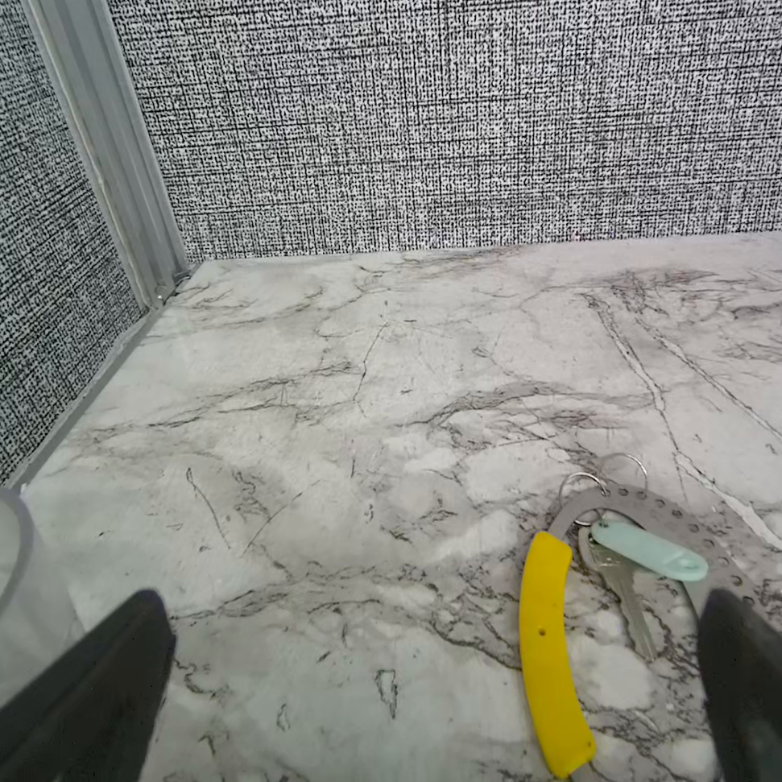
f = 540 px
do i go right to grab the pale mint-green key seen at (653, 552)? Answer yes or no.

yes

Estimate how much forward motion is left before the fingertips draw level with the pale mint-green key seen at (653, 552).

Close to 3.8 in.

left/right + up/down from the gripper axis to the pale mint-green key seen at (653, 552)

Move the gripper 3.8 in to the right and 3.8 in down.

